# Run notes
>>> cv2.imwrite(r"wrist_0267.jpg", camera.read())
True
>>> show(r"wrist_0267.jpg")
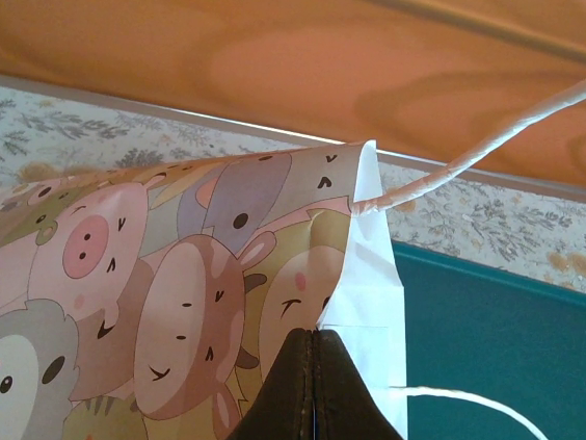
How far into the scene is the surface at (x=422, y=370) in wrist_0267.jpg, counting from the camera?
37.1 centimetres
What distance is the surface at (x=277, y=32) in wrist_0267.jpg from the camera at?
44.4 centimetres
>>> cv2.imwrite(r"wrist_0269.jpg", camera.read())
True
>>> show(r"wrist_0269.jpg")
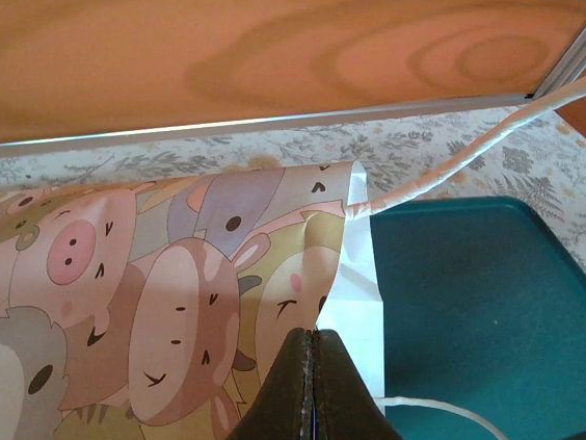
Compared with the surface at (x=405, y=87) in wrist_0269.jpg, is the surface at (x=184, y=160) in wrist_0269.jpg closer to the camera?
Yep
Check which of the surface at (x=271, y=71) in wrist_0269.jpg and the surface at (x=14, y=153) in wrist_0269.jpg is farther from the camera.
The surface at (x=271, y=71) in wrist_0269.jpg
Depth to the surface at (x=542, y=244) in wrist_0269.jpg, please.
48.6 centimetres
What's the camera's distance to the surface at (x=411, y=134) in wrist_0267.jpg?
56.2 centimetres
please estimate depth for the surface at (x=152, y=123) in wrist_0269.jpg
49.6 centimetres
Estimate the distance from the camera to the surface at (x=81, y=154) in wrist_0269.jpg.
42.7 centimetres
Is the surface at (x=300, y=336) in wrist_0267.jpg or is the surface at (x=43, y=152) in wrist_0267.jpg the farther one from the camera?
The surface at (x=43, y=152) in wrist_0267.jpg
